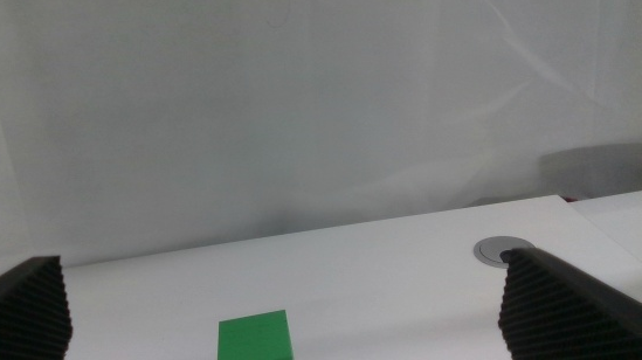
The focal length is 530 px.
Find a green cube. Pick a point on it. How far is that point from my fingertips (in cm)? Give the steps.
Where the fingertips would meet: pixel (293, 295), depth ≈ 11.9 cm
Green cube: pixel (254, 334), depth ≈ 37.9 cm
Forward = object depth − fingertip depth = 37.9 − 11.9 = 26.0 cm
Right of the fingertips ≈ -1.2 cm
Down from the fingertips ≈ 9.8 cm
Straight-line distance = √(forward² + right² + down²) = √(26.0² + (-1.2)² + 9.8²) = 27.8 cm
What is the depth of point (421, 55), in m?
0.581
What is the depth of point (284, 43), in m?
0.557
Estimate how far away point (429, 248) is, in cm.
54.0
